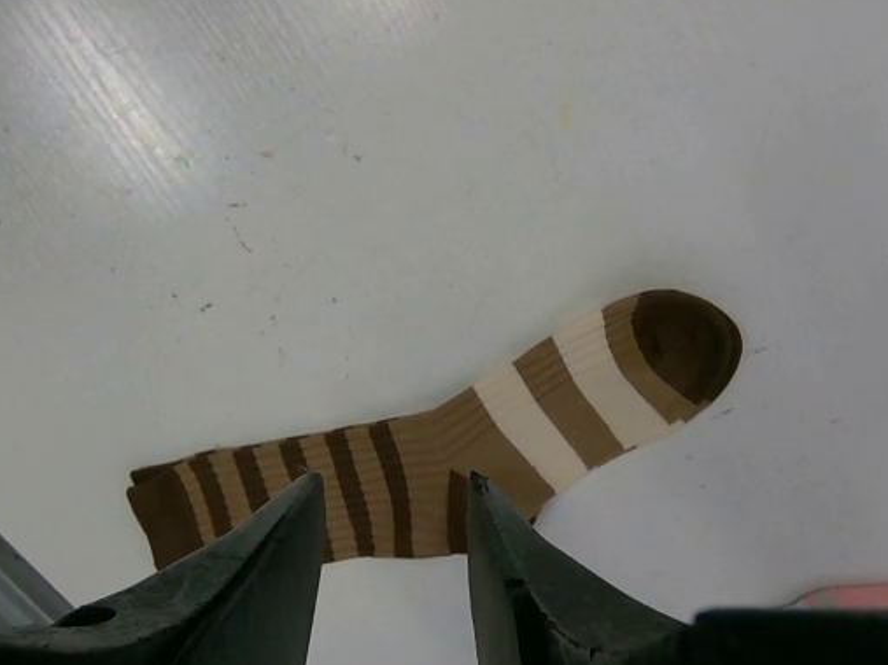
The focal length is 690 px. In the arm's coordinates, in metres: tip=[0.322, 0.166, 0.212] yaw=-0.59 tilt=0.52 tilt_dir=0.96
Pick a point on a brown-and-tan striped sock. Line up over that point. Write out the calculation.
Brown-and-tan striped sock: at (633, 370)
Spot straight below the gripper: (407, 302)
Offset right in the image ≈ 0.111 m
Offset up in the image ≈ -0.031 m
Image right, in the arm's axes = (cos(yaw), sin(yaw)) = (cos(-0.59), sin(-0.59)) = (0.831, -0.556)
Image up, in the arm's axes = (-sin(yaw), cos(yaw)) = (0.556, 0.831)
Move = offset right × image right + offset up × image up = 0.111 × (0.831, -0.556) + (-0.031) × (0.556, 0.831) = (0.075, -0.087) m
Goal = tip + move = (0.322, 0.166) + (0.075, -0.087) = (0.397, 0.079) m
Length of the move = √(0.075² + (-0.087)²) = 0.115 m
Lined up already (within 0.02 m)? 0.115 ≥ 0.02, so no
